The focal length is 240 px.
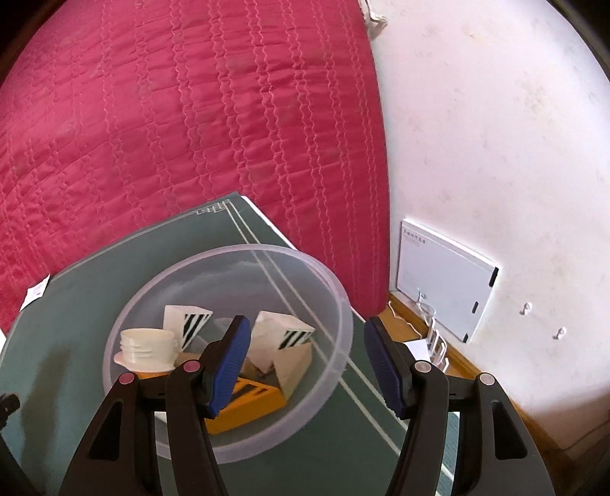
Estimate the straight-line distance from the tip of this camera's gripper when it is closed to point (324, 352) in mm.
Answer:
64

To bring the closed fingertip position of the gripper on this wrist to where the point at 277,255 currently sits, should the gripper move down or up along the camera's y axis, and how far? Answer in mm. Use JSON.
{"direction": "up", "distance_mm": 39}

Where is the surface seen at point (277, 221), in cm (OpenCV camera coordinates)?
(-7.9, -10.2, 65.0)

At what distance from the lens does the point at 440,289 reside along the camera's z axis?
0.727 m

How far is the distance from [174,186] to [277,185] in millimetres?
276

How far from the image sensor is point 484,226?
510mm

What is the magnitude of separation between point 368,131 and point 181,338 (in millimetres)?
738

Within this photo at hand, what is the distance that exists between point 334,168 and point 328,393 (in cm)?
64.6

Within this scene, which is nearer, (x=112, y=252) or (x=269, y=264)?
(x=269, y=264)

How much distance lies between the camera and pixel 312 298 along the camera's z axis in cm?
22.7

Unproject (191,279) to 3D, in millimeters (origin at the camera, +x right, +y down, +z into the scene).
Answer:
(-132, 26, 248)

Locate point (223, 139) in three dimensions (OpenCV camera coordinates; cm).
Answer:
(-20.4, -29.1, 50.3)

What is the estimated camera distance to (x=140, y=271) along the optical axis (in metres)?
0.323

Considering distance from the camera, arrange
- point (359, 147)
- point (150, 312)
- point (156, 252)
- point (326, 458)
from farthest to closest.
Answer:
1. point (359, 147)
2. point (156, 252)
3. point (150, 312)
4. point (326, 458)

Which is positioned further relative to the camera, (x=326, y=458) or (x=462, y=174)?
(x=462, y=174)

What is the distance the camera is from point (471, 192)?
20.18 inches

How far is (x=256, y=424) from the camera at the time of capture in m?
0.127

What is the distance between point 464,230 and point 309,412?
0.690m

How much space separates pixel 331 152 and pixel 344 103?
0.163 meters

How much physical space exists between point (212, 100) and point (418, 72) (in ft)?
1.894

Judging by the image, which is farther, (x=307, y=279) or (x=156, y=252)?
(x=156, y=252)

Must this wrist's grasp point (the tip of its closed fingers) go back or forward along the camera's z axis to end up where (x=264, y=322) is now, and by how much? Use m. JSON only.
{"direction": "forward", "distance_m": 0.045}

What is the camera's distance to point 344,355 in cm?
13.6

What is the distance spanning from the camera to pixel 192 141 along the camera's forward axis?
471 millimetres

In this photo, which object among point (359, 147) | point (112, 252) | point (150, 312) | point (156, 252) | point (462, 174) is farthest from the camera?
point (359, 147)

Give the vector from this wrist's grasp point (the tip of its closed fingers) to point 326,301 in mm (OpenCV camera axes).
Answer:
(17, 3, 80)

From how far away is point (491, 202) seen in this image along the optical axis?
1.511ft
